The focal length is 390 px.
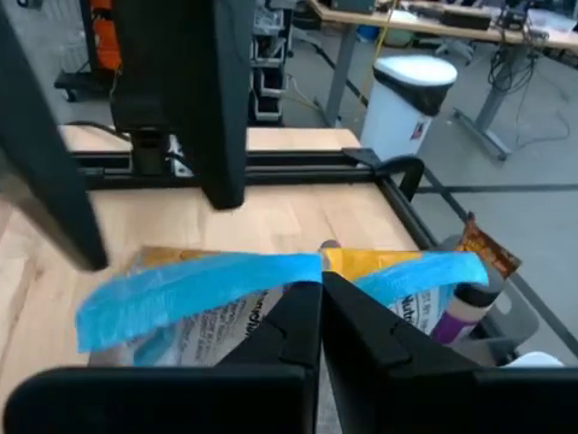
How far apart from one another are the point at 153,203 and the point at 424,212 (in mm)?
1817

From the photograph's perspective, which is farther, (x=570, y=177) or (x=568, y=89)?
(x=568, y=89)

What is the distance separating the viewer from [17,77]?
2.62 inches

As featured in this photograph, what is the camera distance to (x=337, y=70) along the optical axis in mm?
2513

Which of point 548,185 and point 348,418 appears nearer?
point 348,418

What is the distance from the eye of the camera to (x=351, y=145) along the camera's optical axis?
0.736m

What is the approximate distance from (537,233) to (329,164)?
6.382 feet

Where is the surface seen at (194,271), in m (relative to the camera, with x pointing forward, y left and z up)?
(0.100, 0.025, -0.014)

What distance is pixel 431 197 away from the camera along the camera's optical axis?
2.250m

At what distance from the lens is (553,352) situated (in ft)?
4.977

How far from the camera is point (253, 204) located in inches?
22.72

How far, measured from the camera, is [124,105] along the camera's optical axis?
1.549ft

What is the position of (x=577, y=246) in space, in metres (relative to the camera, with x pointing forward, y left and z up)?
(2.093, -1.540, -0.158)

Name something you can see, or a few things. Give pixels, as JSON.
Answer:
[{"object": "blue-topped yellow snack pouch", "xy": [253, 300]}]

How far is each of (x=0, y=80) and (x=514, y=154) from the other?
3.260 meters

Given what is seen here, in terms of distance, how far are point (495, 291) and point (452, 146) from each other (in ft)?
8.805

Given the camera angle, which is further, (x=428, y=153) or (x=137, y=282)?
(x=428, y=153)

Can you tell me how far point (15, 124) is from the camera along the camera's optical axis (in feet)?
0.220
